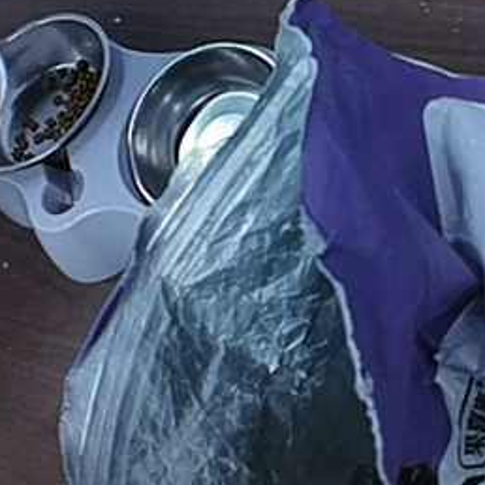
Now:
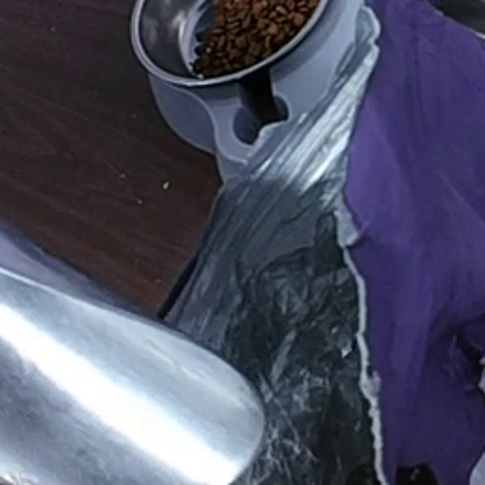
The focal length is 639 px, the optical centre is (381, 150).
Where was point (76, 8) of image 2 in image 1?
out of view
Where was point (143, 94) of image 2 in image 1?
out of view
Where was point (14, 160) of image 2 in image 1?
out of view
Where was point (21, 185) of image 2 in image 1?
out of view
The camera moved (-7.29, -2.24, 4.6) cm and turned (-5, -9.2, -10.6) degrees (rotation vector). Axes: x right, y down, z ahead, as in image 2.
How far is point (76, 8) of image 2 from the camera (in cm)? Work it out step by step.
Match in image 1: out of view, so can't triangulate
Depth by eye ≈ 52.8 cm
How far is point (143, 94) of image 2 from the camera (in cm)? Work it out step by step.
Match in image 1: out of view, so can't triangulate
Depth by eye ≈ 45.5 cm
